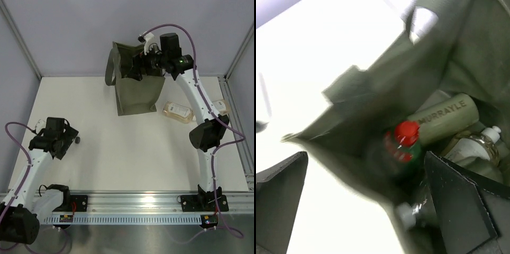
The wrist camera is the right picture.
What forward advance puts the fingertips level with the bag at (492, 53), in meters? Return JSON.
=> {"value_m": 0.159}
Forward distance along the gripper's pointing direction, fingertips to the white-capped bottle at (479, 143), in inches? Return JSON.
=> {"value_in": 5.8}
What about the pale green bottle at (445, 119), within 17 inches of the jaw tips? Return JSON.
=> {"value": true}
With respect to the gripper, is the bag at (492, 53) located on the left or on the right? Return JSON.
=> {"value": "right"}
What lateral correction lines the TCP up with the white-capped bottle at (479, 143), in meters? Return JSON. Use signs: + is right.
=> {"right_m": 0.214}
